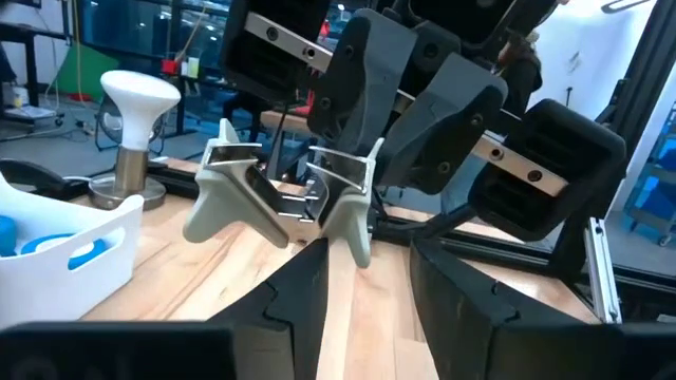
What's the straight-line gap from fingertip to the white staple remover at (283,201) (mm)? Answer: 32 mm
